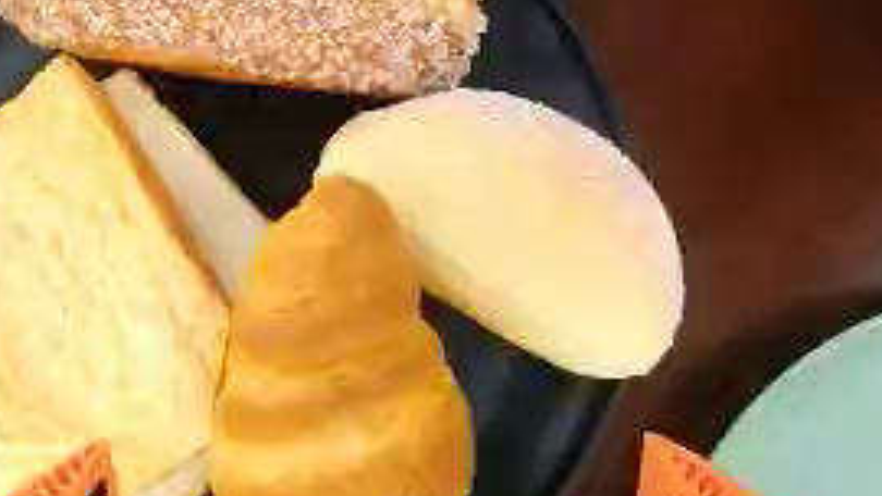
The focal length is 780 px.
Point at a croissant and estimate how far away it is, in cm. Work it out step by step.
Position in the image: (341, 451)
Edges: (218, 411), (472, 454)
Apparent size = √((472 - 218)² + (454 - 411)²) = 258 px
Real size ≈ 6.5 cm
Depth = focal length · real size / apparent size = 780 · 6.5 / 258 = 19.7 cm
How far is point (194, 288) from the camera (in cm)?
21.2
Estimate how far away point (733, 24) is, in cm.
27.7
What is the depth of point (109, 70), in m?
0.231
